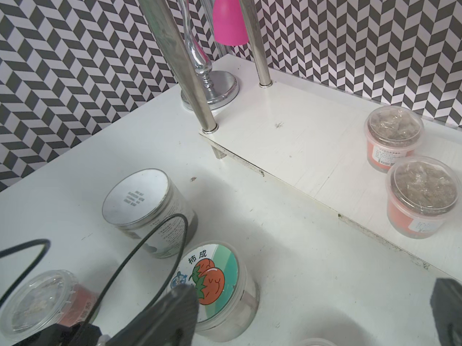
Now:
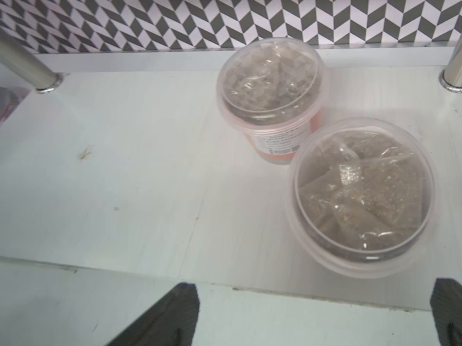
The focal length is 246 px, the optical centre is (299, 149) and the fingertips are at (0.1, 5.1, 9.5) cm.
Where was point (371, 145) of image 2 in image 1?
[435, 173]
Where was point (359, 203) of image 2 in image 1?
[420, 190]
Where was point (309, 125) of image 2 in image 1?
[405, 155]
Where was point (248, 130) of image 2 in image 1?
[374, 143]
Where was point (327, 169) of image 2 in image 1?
[409, 173]
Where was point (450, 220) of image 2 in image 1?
out of view
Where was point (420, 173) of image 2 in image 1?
[454, 192]
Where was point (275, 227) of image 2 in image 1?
[368, 199]
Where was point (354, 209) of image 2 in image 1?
[417, 192]
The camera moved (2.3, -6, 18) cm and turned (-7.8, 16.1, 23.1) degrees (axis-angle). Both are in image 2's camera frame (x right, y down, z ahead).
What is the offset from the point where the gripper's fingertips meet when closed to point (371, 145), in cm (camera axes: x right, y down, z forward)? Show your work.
In image 1: (435, 173)
Lens distortion: small
Without the rotation = (435, 173) rotated by (7.8, -16.1, -23.1) degrees = (350, 102)
Shift in y = 102 - 145 = -43 px
Pixels from centre = 102 - 149 = -47 px
Depth = (focal length · move down - pixels from centre · move ahead) / shift = (246 · (-6) - (-47) · 18) / (-43) = (-1476 - (-846)) / (-43) = -630 / (-43) = 14.7 cm
Right of the camera = (x - centre x) · depth / focal length = (371 - 299) · 14.7 / 246 = 4.3 cm
Down from the camera = (y - centre y) · depth / focal length = (145 - 149) · 14.7 / 246 = -0.2 cm
From the fingertips = (right, down, depth) - fingertips = (4.3, -0.2, 14.7) - (0.1, 5.1, 9.5) = (4.2, -5.3, 5.2) cm
Would the fingertips close on that exact spot? no
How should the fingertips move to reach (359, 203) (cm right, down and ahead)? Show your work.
In image 1: (420, 190)
Lens distortion: small
Without the rotation = (420, 190) rotated by (7.8, -16.1, -23.1) degrees = (343, 122)
Shift in y = 122 - 203 = -81 px
Pixels from centre = 122 - 149 = -27 px
Depth = (focal length · move down - pixels from centre · move ahead) / shift = (246 · (-6) - (-27) · 18) / (-81) = (-1476 - (-486)) / (-81) = -990 / (-81) = 12.2 cm
Right of the camera ≈ 2.9 cm
Down from the camera ≈ 2.5 cm
From the fingertips = (right, down, depth) - fingertips = (2.9, 2.5, 12.2) - (0.1, 5.1, 9.5) = (2.8, -2.6, 2.7) cm
Would the fingertips close on that exact spot? no
